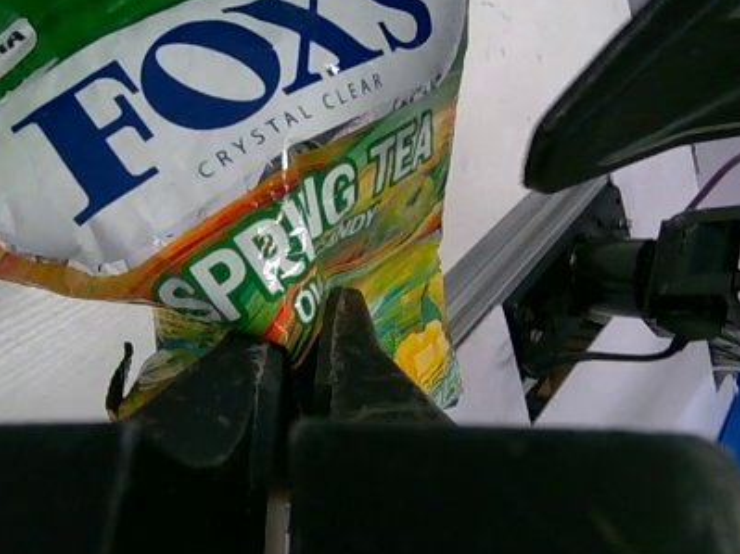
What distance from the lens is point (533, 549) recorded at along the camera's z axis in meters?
0.032

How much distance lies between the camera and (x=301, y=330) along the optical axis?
11.1 centimetres

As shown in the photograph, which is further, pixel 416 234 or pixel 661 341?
pixel 661 341

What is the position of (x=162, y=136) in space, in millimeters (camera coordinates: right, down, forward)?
(-30, -21, 104)

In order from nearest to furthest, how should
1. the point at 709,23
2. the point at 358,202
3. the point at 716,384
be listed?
the point at 709,23 → the point at 358,202 → the point at 716,384

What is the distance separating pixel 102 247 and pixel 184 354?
0.96 inches

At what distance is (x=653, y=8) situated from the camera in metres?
0.101

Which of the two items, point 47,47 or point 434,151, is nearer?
point 47,47

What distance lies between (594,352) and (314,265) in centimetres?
55.5

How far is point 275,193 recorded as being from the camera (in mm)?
109

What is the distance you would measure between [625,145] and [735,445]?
884 mm

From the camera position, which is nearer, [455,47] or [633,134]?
[633,134]

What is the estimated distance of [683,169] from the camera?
0.782 metres

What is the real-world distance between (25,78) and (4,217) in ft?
0.068

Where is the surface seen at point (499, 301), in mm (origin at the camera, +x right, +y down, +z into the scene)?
(92, 16, 523)

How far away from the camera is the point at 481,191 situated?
1.661 ft

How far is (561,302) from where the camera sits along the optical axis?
575 millimetres

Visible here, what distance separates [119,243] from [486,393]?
0.442m

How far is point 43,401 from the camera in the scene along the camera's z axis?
0.941 feet

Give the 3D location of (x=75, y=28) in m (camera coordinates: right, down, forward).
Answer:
(-0.044, -0.037, 0.104)

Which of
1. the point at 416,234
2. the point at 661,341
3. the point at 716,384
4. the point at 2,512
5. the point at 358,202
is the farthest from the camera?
the point at 716,384

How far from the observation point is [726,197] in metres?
0.798

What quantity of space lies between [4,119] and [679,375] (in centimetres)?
80.2
